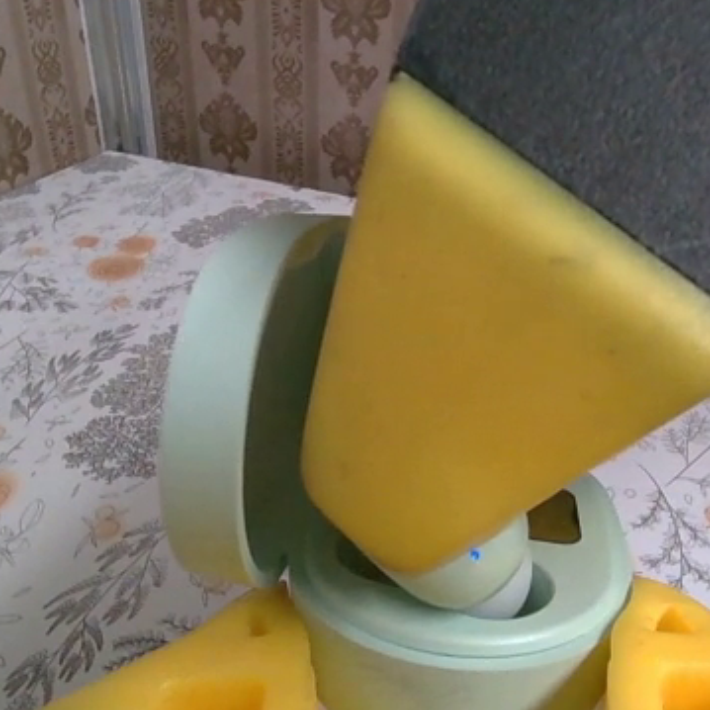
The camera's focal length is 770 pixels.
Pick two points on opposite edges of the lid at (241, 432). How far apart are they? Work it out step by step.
Actual size ≈ 3.6 cm
Opposite edges: (224, 578), (266, 219)
Apparent size = √((266 − 224)² + (578 − 219)²) = 361 px
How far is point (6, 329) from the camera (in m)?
0.483
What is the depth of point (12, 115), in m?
0.698
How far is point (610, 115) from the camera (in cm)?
5.1
